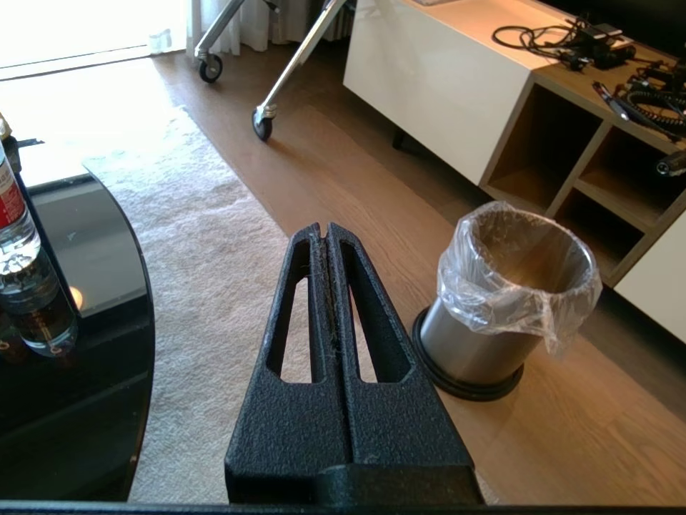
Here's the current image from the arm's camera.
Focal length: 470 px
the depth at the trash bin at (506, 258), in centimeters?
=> 87.3 centimeters
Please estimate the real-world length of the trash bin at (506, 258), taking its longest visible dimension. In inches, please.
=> 14.4 inches
